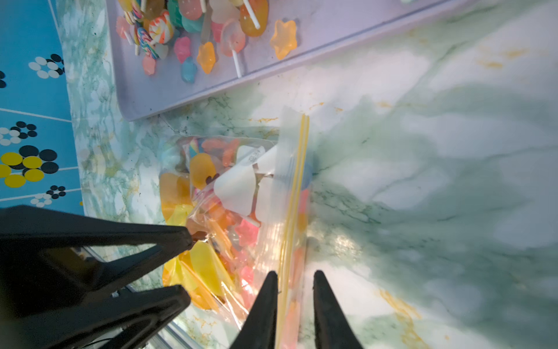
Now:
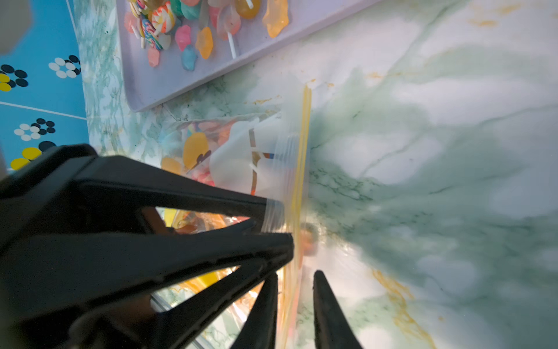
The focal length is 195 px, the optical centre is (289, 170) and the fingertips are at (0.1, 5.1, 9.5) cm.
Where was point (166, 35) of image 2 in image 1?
[163, 45]
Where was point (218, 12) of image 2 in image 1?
[222, 28]
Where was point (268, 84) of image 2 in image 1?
[275, 104]
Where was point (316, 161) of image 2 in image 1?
[324, 182]
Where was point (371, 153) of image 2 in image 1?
[380, 179]
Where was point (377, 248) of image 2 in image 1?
[385, 270]
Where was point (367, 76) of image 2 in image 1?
[376, 104]
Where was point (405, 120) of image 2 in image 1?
[413, 149]
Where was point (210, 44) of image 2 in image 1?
[212, 59]
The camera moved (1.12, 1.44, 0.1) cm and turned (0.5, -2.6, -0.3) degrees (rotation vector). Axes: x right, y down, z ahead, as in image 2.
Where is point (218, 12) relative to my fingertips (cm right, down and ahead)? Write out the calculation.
Same point in image 1: (222, 28)
Lens distortion: small
Without the rotation = (222, 28) rotated by (-0.5, 2.6, 0.3) degrees = (233, 32)
Parallax in y = 32 - 12 = 20 px
Pixels from centre = 32 - 170 = -138 px
Depth = (focal length × move down - pixels from centre × move ahead) / parallax = (195 × 1.44 - (-138) × 0.1) / 20 = (280.8 - (-13.8)) / 20 = 294.6 / 20 = 14.7 cm
Right of the camera ≈ -5.4 cm
Down from the camera ≈ -11.1 cm
Offset = (right, down, depth) - fingertips = (-5.4, -11.1, 14.7) - (0.1, 5.1, 9.5) = (-5.5, -16.2, 5.2) cm
If I closed now, would that point be between the fingertips? no
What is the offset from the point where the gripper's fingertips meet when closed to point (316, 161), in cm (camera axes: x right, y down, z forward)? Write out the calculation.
Same point in image 1: (324, 182)
Lens distortion: small
Without the rotation = (324, 182) rotated by (-0.5, 2.6, 0.3) degrees = (333, 184)
Parallax in y = 184 - 161 = 23 px
Pixels from centre = 184 - 170 = 14 px
Depth = (focal length × move down - pixels from centre × move ahead) / parallax = (195 × 1.44 - 14 × 0.1) / 23 = (280.8 - 1.4) / 23 = 279.4 / 23 = 12.1 cm
Right of the camera = (x - centre x) × depth / focal length = (316 - 289) × 12.1 / 195 = 1.7 cm
Down from the camera = (y - centre y) × depth / focal length = (161 - 170) × 12.1 / 195 = -0.6 cm
Offset = (right, down, depth) - fingertips = (1.7, -0.6, 12.1) - (0.1, 5.1, 9.5) = (1.6, -5.7, 2.6) cm
If I closed now, would that point be between the fingertips? no
